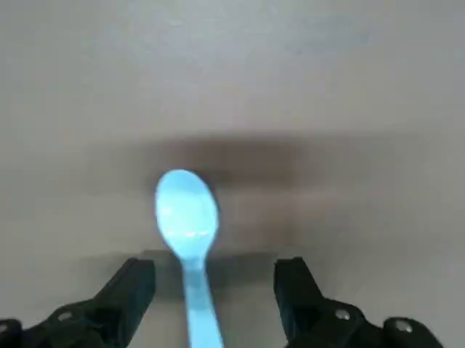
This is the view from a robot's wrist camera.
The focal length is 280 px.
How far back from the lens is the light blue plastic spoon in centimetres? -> 15.0
